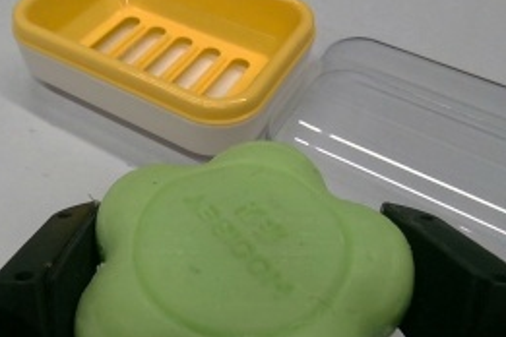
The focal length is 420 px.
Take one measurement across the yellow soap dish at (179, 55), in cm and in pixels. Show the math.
Real size ≈ 12.9 cm
Edges: (30, 68), (299, 68)
Apparent size = 299 − 30 = 269 px
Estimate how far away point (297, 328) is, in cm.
6.4
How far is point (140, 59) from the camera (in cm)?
22.2
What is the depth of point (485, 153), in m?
0.199
